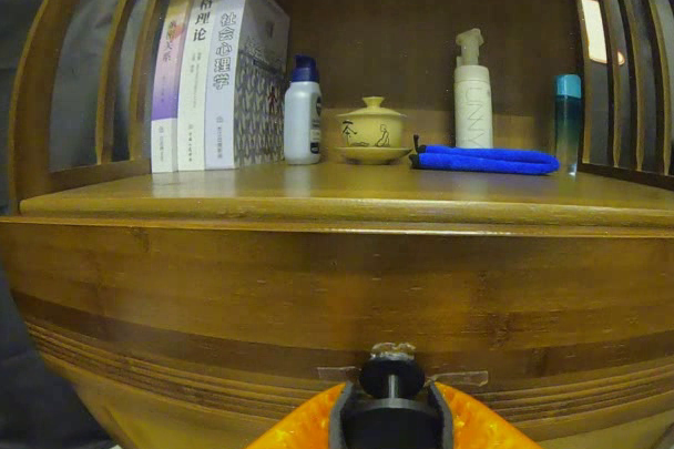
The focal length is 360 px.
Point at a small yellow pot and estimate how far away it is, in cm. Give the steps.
Pixel: (374, 124)
Edges: (338, 121), (404, 121)
Size in the image = 404 - 338 = 66 px
Real size ≈ 7.8 cm
Distance = focal length * real size / size in the image = 360 * 7.8 / 66 = 42.5 cm
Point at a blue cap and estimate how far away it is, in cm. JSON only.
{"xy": [305, 67], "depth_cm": 37.7}
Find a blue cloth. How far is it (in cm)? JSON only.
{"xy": [438, 157], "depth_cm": 34.6}
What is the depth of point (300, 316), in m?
0.141
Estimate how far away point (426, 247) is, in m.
0.131
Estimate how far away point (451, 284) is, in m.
0.135
